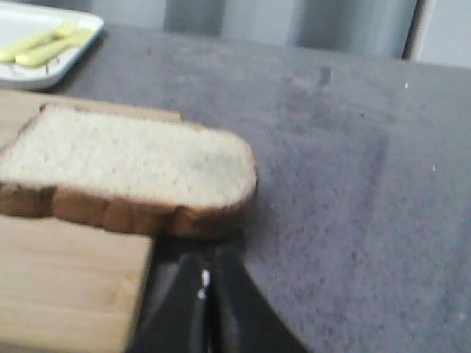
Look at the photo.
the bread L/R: Left.
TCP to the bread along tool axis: 167 mm.
